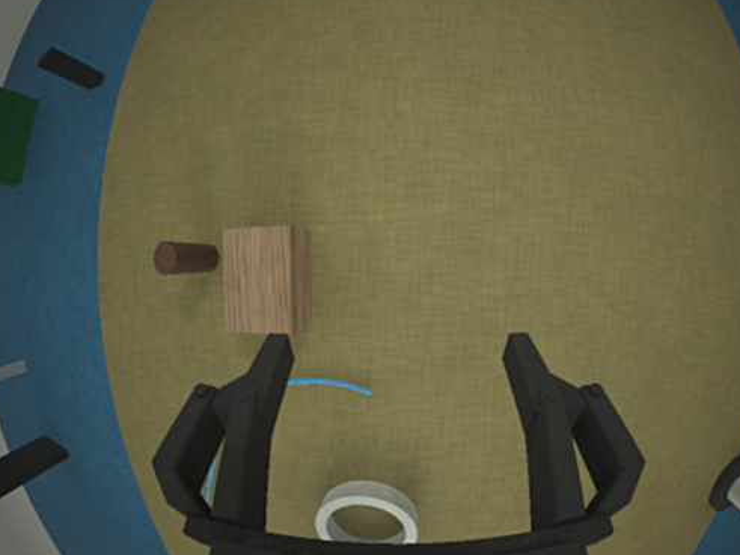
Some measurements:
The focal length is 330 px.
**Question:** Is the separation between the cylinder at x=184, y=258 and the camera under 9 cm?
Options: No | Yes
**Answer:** No

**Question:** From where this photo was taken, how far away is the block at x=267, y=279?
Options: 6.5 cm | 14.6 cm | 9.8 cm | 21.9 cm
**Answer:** 21.9 cm

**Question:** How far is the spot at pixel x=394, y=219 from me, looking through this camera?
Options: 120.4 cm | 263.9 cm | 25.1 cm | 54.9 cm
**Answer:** 25.1 cm

